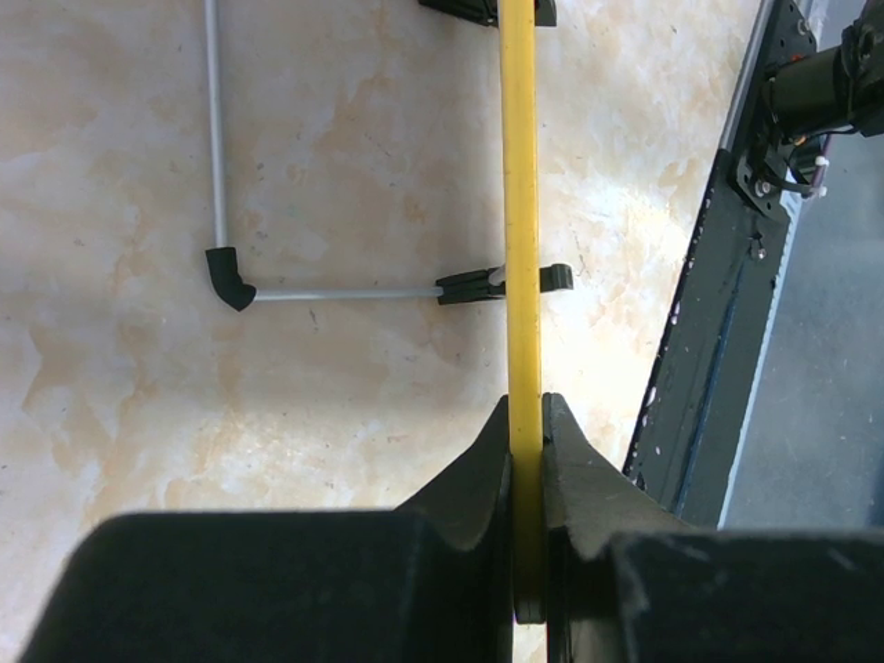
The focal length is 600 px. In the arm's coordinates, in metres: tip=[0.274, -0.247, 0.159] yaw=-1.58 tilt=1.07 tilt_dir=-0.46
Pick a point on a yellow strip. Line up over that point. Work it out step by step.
Yellow strip: pixel (528, 459)
Going straight down, the gripper lands at: (323, 385)
Error right in the image ≈ -0.029 m (as if seen from straight overhead; perspective puts the point's pixel right of the landing spot)
Error up in the image ≈ -0.004 m
Image right, in the arm's axes = (cos(yaw), sin(yaw)) = (cos(-1.58), sin(-1.58)) = (-0.009, -1.000)
Image up, in the arm's axes = (-sin(yaw), cos(yaw)) = (1.000, -0.009)
Move = error right * image right + error up * image up = -0.029 * (-0.009, -1.000) + (-0.004) * (1.000, -0.009) = (-0.004, 0.029) m
New position = tip + move = (0.274, -0.247) + (-0.004, 0.029) = (0.270, -0.218) m
Distance to move = sqrt((-0.004)^2 + 0.029^2) = 0.029 m
Lined up to begin with (within 0.02 m)? 0.029 >= 0.02, so no
